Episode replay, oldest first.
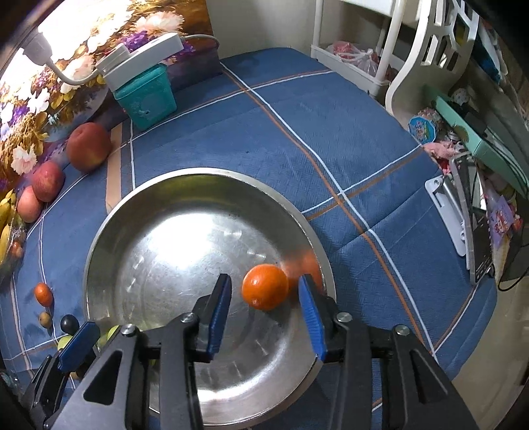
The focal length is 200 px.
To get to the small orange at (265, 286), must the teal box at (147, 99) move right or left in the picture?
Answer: Right.
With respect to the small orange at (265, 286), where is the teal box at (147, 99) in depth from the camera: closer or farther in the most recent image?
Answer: Farther.
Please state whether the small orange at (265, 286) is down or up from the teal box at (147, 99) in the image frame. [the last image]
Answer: Down.
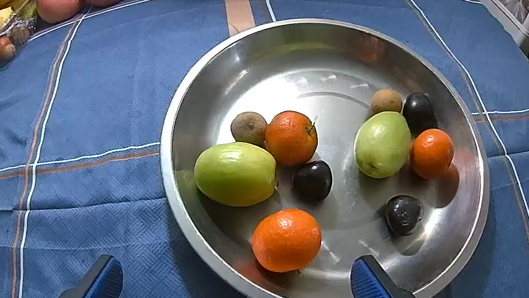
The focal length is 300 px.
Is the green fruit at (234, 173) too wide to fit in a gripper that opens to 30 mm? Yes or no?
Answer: Yes.
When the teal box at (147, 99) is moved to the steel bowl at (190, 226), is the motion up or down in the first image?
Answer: Down.
